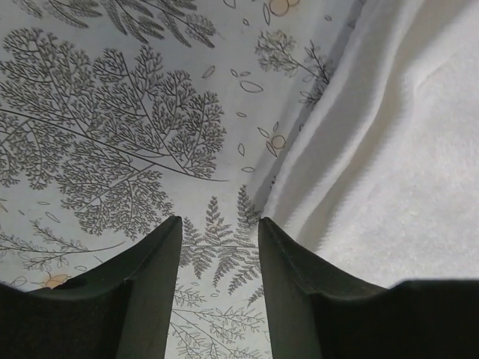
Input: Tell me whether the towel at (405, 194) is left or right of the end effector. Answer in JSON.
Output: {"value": "right"}
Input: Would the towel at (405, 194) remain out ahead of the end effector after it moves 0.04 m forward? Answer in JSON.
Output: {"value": false}
